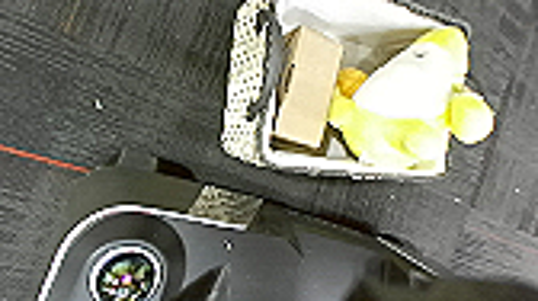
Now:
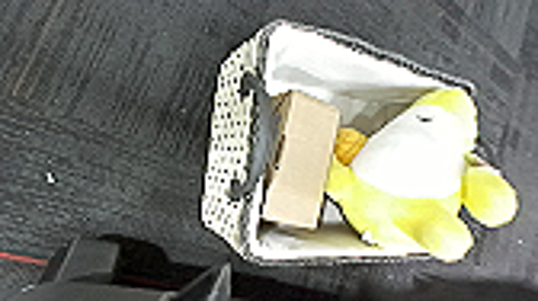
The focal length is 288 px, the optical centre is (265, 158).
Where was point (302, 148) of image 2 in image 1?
[309, 77]
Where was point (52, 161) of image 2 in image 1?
[100, 91]
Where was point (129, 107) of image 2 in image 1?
[160, 46]
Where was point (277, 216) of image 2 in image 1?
[286, 132]
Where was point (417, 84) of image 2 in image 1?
[416, 24]
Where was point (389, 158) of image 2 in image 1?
[384, 86]
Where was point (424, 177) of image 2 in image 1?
[413, 101]
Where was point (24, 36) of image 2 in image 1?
out of view
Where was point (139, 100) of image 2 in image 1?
[167, 41]
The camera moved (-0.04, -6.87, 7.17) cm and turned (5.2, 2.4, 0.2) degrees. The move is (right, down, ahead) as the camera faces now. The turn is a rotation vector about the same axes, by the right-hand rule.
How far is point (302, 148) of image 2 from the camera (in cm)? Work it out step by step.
Same point in image 1: (309, 77)
Lens distortion: small
Without the rotation = (309, 77) rotated by (-5.2, -2.4, -0.2) degrees = (296, 105)
Disparity in y = 105 - 148 = -43 px
Pixels from centre = 105 - 158 = -53 px
Depth = (focal length * move down - pixels from centre * move ahead) / disparity = (288 * (-6.87) - (-53) * 7.17) / (-43) = (-1978.56 - (-380.01)) / (-43) = -1598.55 / (-43) = 37.2 cm
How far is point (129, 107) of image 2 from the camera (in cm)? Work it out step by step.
Same point in image 1: (160, 46)
Lens distortion: small
Without the rotation = (160, 46) rotated by (-5.2, -2.4, -0.2) degrees = (149, 74)
Disparity in y = 74 - 107 = -33 px
Pixels from centre = 74 - 158 = -84 px
Depth = (focal length * move down - pixels from centre * move ahead) / disparity = (288 * (-6.87) - (-84) * 7.17) / (-33) = (-1978.56 - (-602.28)) / (-33) = -1376.28 / (-33) = 41.7 cm
